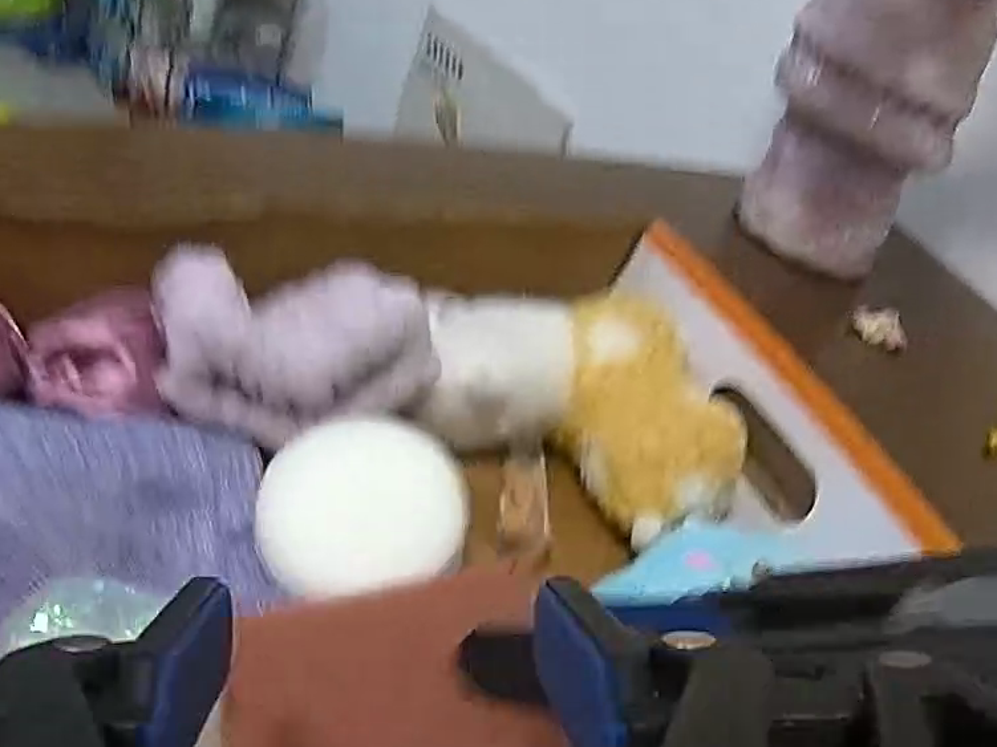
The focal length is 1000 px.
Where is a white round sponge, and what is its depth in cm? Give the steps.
Pixel: (364, 503)
Opposite edges: (255, 527), (464, 481)
Span in pixels = sqrt((464 - 255)^2 + (527 - 481)^2) = 214 px
Real span: about 6.5 cm
Depth = focal length * real span / span in pixels = 1000 * 6.5 / 214 = 30.4 cm
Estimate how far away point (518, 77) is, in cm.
130.9
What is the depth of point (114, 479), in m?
0.261
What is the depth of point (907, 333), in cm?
59.2
